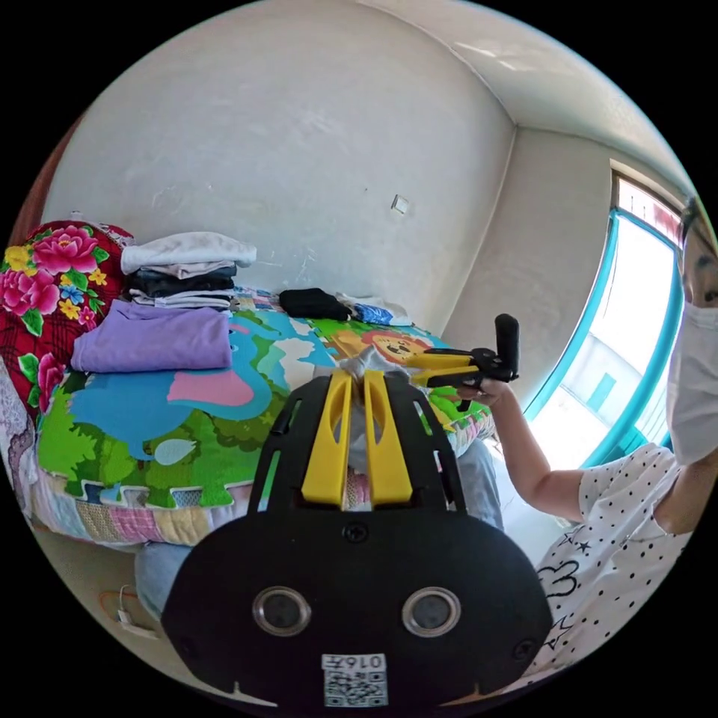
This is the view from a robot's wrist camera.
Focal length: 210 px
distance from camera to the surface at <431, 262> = 155.4 centimetres.
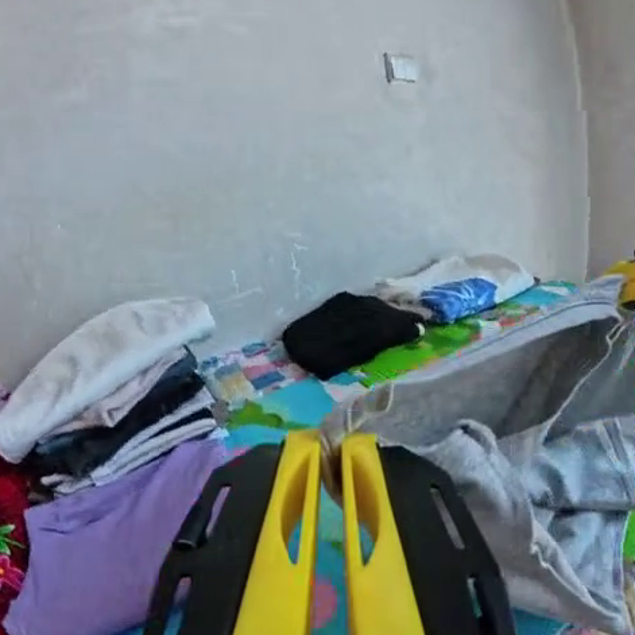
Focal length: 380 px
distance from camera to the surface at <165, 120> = 88.6 centimetres.
